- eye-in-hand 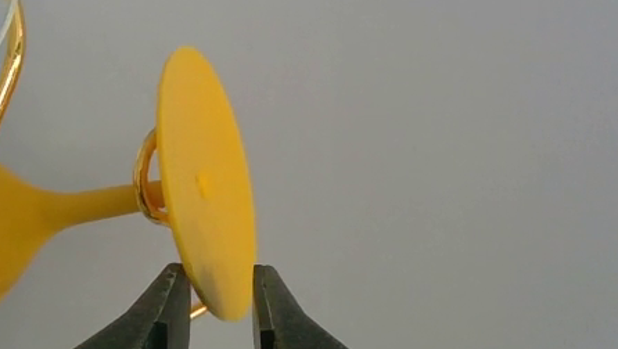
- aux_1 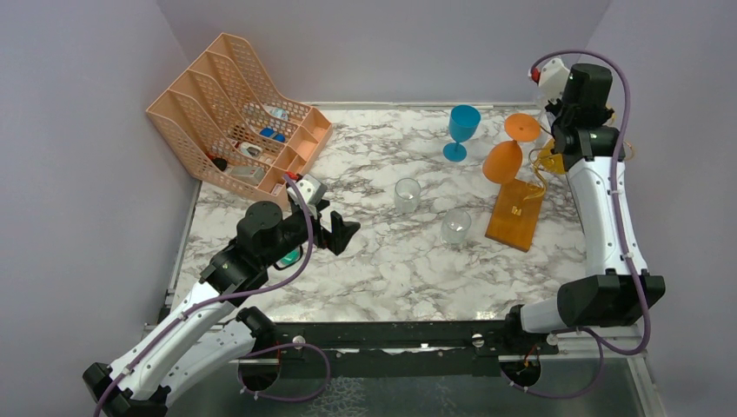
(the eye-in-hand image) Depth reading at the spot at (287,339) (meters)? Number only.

0.093

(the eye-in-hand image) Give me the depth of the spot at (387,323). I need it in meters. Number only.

0.300

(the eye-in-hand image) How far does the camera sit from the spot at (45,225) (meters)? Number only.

0.170

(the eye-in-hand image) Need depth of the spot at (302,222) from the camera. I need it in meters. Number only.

0.323

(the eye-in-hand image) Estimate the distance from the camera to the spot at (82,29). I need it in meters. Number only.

0.395

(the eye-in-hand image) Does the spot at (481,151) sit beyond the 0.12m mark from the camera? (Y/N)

Y

